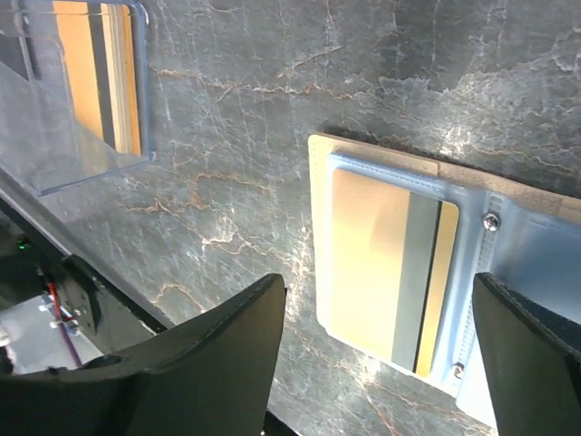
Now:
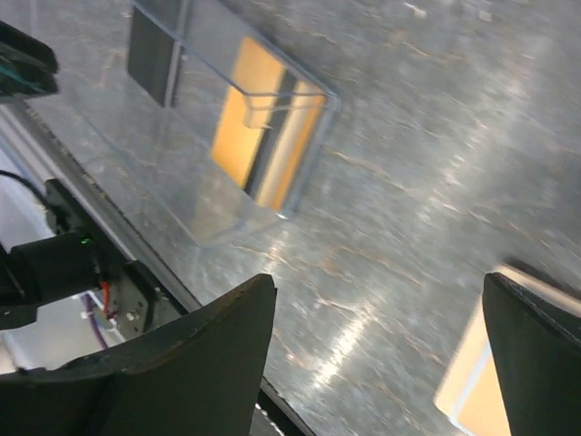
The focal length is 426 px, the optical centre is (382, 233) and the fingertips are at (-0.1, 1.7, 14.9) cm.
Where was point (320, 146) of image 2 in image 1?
[148, 69]
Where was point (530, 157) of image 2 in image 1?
out of view
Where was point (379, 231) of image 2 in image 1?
[220, 144]
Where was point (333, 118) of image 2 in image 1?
[148, 32]
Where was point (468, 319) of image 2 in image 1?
[315, 213]
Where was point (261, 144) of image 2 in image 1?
[97, 82]
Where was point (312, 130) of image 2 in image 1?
[134, 51]
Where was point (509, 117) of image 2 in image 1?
out of view
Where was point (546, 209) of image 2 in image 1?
[335, 52]
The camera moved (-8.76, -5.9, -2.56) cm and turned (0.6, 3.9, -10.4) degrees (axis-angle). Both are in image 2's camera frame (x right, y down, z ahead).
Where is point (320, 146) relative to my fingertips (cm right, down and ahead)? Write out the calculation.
Same point in image 1: (148, 69)
Lens distortion: small
Without the rotation = (148, 69) rotated by (-0.6, -3.9, 10.4) degrees = (145, 24)
Disparity in x = 145 - 320 = -175 px
Pixels from centre = 145 - 382 = -237 px
Depth = (focal length * move right - pixels from centre * move ahead) / disparity = (426 * (-8.76) - (-237) * (-2.56)) / (-175) = (-3731.76 - 606.72) / (-175) = -4338.48 / (-175) = 24.8 cm
Right of the camera = (x - centre x) * depth / focal length = (320 - 382) * 24.8 / 426 = -3.6 cm
Down from the camera = (y - centre y) * depth / focal length = (146 - 233) * 24.8 / 426 = -5.1 cm
From the fingertips = (right, down, depth) - fingertips = (-3.6, -5.1, 24.8) - (-0.1, 1.7, 14.9) = (-3.5, -6.8, 9.9) cm
Would closing now pinch that exact spot? no
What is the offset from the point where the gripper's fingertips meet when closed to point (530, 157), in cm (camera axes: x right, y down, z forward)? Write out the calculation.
Same point in image 1: out of view, so can't triangulate
Estimated depth: about 18.3 cm
Right of the camera = (x - centre x) * depth / focal length = (530 - 382) * 18.3 / 426 = 6.4 cm
Down from the camera = (y - centre y) * depth / focal length = (157 - 233) * 18.3 / 426 = -3.3 cm
From the fingertips = (right, down, depth) - fingertips = (6.4, -3.3, 18.3) - (-0.1, 1.7, 14.9) = (6.5, -5.0, 3.4) cm
Would closing now pinch that exact spot? no
